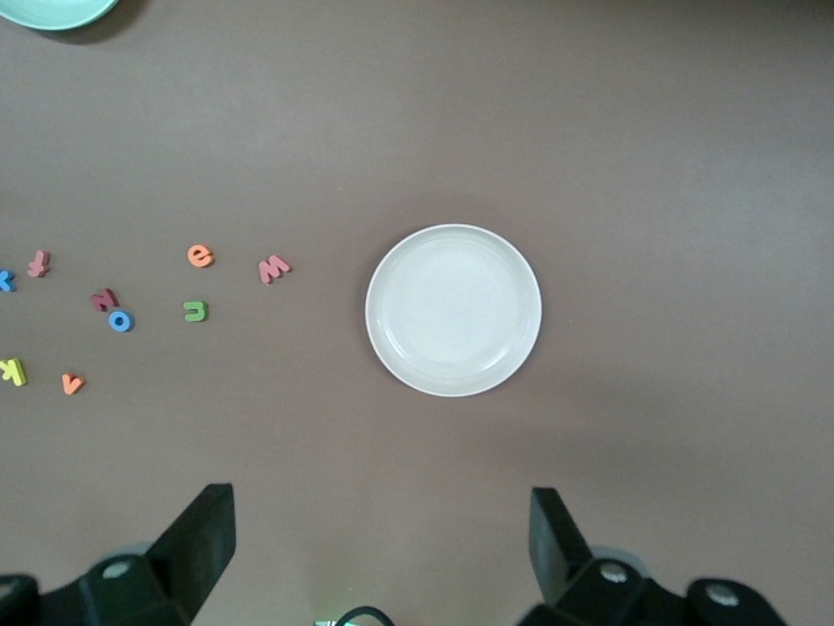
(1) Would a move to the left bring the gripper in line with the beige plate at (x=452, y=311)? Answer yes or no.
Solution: no
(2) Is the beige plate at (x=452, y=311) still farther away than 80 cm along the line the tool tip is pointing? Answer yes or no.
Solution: no
